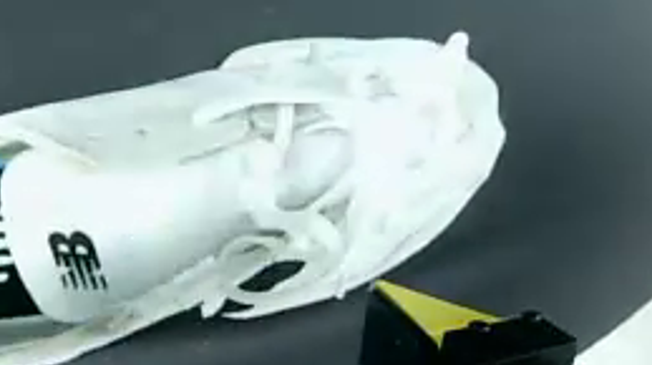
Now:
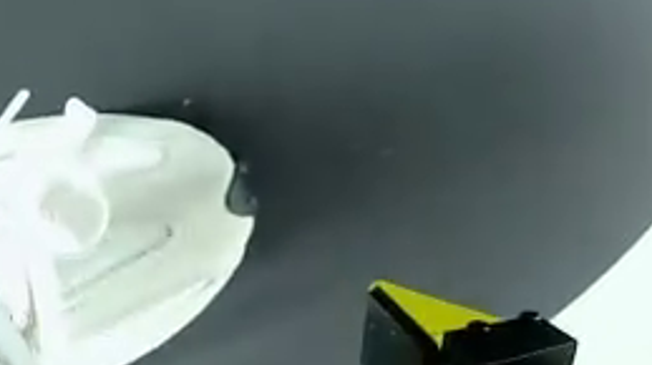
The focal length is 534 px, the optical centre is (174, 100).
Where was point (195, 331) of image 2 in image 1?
[413, 262]
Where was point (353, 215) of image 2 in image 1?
[533, 170]
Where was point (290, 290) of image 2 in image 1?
[486, 232]
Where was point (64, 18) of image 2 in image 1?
out of view
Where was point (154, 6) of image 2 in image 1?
out of view
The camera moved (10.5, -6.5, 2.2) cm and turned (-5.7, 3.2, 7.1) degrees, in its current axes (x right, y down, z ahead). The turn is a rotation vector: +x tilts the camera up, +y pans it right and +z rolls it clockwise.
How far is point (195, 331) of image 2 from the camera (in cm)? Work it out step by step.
In image 1: (413, 262)
Lens distortion: too large to triangulate
Estimated depth ≈ 23.3 cm
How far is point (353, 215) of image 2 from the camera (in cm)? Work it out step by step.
In image 1: (533, 170)
Lens distortion: too large to triangulate
Estimated depth ≈ 24.1 cm
